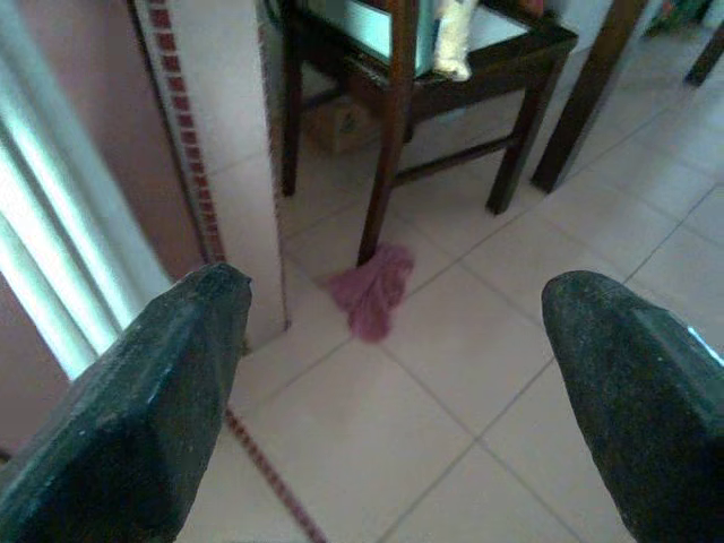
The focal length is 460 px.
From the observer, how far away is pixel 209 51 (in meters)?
0.437

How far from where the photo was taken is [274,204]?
0.653 metres

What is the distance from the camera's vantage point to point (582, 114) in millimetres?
1044

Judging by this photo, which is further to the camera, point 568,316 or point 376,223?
point 376,223

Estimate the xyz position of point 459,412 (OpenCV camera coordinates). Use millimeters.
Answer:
(187, 273, 830)

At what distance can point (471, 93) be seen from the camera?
2.509 feet

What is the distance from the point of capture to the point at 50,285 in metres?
0.357

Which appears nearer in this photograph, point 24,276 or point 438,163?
point 24,276

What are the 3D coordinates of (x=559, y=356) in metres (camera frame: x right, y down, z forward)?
(0.042, 0.019, 0.094)

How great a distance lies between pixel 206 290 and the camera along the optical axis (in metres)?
0.080

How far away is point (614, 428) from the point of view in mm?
73

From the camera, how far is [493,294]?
1.008 metres

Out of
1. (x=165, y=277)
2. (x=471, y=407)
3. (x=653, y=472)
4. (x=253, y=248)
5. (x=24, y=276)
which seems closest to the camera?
(x=653, y=472)

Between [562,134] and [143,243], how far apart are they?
101.9 cm

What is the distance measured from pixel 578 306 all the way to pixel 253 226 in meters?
0.603

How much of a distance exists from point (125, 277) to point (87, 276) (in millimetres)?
50

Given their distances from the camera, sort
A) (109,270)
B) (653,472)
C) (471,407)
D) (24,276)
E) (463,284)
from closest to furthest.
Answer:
(653,472), (24,276), (109,270), (471,407), (463,284)

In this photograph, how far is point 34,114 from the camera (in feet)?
0.970

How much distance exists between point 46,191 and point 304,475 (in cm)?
60.3

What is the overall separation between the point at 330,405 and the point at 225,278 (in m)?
0.777

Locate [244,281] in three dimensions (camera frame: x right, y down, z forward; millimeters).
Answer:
(-25, 3, 97)

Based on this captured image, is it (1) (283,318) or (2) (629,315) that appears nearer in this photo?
(2) (629,315)

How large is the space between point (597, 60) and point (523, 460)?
84.3 cm
